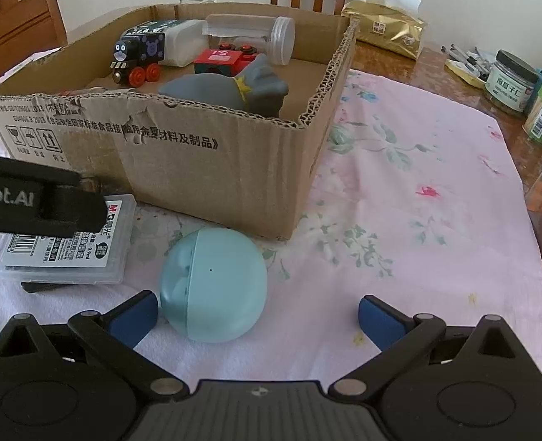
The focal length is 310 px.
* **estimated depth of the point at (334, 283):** 0.158 m
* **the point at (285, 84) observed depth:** 0.173 m
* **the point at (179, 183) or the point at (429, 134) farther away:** the point at (429, 134)
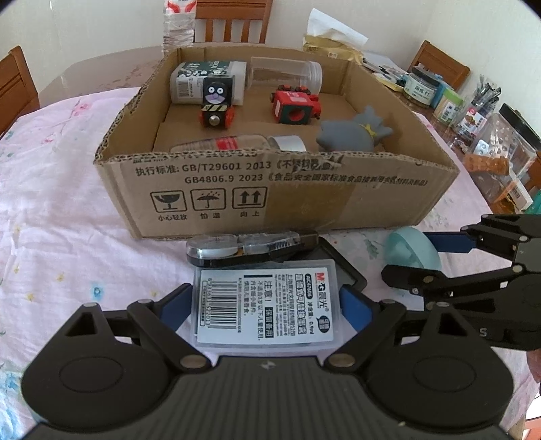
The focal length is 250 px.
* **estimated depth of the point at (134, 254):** 0.160 m
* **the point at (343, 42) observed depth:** 0.395 m
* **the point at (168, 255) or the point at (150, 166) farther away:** the point at (168, 255)
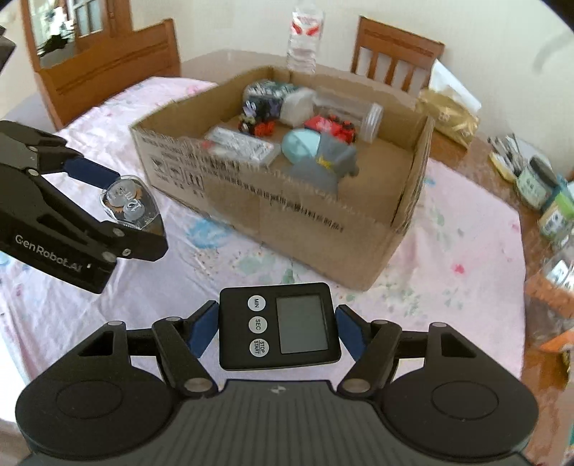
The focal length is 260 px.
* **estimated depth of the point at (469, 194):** 0.297 m
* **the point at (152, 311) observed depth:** 0.185 m
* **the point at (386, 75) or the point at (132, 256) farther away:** the point at (386, 75)
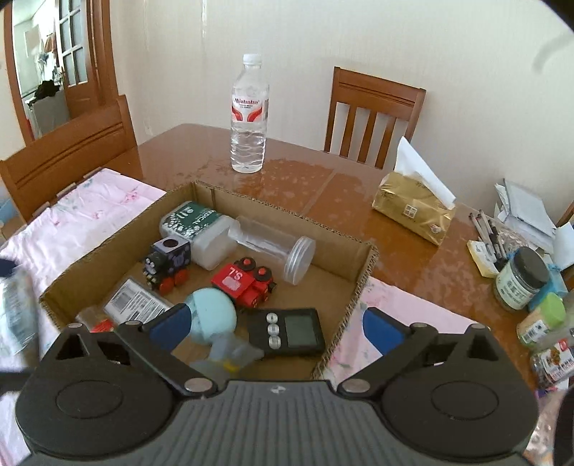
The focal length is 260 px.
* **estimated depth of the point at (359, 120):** 1.001 m
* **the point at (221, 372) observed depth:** 0.170 m
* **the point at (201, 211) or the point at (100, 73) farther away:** the point at (100, 73)
